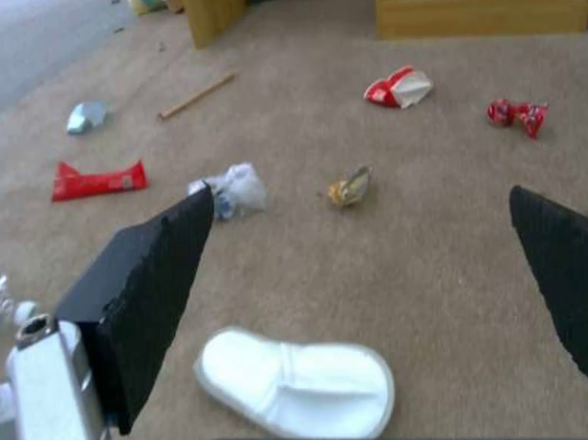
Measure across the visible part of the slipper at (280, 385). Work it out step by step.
Actual size: about 26.5 cm
Opposite edges: (195, 373), (393, 401)
Size in pixels = sqrt((393 - 195)^2 + (401 - 373)^2) = 200 px
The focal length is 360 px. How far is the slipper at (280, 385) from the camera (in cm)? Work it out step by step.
Distance from the camera = focal length * actual size / size in pixels = 360 * 26.5 / 200 = 47.7 cm
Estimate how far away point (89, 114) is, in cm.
104.6
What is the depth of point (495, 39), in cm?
104.5
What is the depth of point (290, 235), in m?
0.661
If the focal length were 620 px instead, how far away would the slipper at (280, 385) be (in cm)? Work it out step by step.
Distance from the camera = focal length * actual size / size in pixels = 620 * 26.5 / 200 = 82.2 cm
